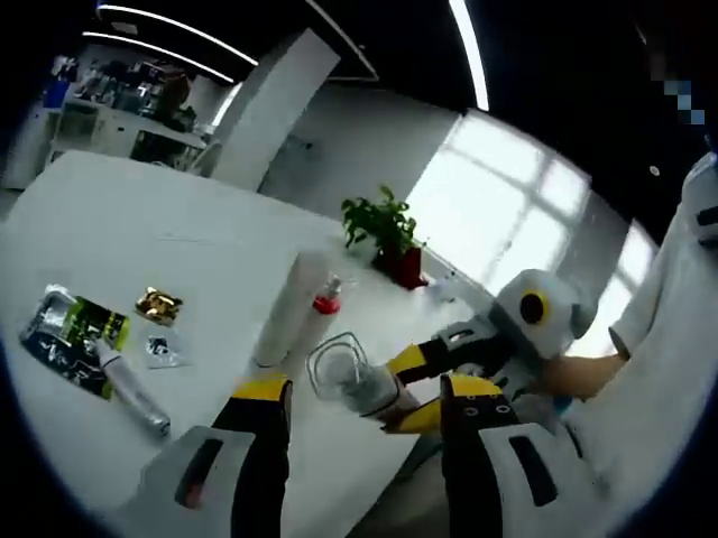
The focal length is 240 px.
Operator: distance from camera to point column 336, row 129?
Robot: 9.7 feet
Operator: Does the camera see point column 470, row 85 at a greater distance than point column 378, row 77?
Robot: No
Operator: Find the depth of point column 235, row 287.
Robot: 1.3 feet
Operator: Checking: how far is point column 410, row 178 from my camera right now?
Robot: 8.4 feet
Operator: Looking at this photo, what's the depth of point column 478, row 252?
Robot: 7.4 feet
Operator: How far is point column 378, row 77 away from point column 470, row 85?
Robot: 4.3 feet
